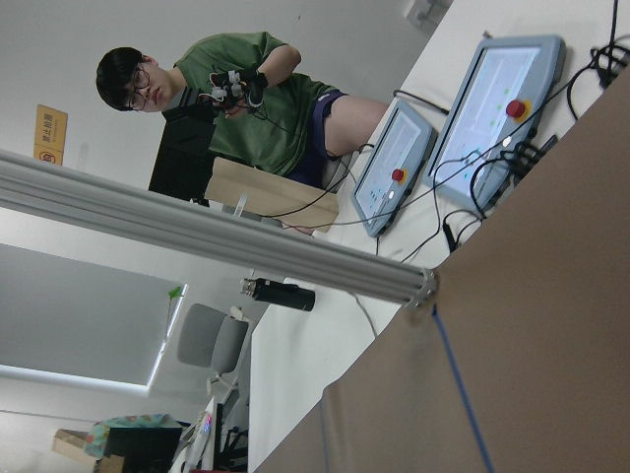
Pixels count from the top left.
**How far is the point at column 261, row 355 from me, looking through this camera, in metres? Answer in JSON.**
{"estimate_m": 1.74}

**Of the point at column 310, row 276 and the point at column 434, row 51, which lies nearer to the camera? Answer in JSON.**
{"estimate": "point at column 310, row 276"}

**quick q: the point at column 194, row 329 under 2 m from the cam? Answer in JSON.**
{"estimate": false}

**How far does the point at column 50, row 68 lie from the point of view of this shot, in metres? Answer in JSON.**
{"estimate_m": 2.34}

